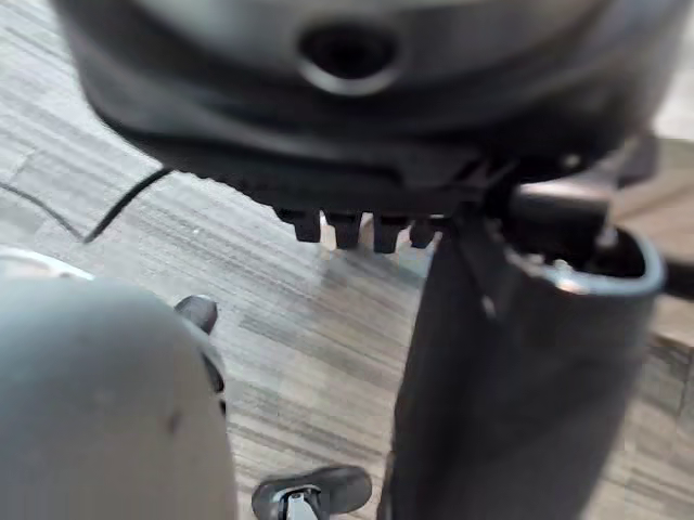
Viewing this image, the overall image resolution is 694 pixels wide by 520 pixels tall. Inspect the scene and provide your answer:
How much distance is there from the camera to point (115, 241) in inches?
21.39

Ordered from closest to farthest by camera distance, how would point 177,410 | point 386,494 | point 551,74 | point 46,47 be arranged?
point 551,74 < point 386,494 < point 177,410 < point 46,47

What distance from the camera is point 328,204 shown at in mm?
67

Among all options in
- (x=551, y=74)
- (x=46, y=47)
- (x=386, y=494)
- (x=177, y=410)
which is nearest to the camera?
(x=551, y=74)

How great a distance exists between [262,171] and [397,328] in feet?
2.056

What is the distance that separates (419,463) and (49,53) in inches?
32.43

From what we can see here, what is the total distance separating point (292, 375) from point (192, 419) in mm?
515

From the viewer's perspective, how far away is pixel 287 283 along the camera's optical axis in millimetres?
611

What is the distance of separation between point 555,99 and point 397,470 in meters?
0.071

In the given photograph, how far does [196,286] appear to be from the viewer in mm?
572

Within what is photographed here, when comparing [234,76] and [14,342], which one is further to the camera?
[14,342]

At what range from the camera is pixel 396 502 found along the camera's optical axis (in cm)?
7.0

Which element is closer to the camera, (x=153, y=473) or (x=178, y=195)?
(x=153, y=473)

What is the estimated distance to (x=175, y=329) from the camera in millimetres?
135

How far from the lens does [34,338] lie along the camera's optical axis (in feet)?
0.289

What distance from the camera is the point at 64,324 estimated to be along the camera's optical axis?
9.8cm

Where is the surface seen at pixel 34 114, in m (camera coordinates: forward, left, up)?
(0.520, 0.540, 0.271)

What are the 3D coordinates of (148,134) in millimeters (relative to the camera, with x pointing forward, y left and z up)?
(52, 34, 23)

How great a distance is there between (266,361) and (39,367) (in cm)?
54.3

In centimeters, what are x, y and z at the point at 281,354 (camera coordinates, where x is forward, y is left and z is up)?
(60.6, 14.9, -14.5)

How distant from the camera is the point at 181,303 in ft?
1.804

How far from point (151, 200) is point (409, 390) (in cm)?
63.8
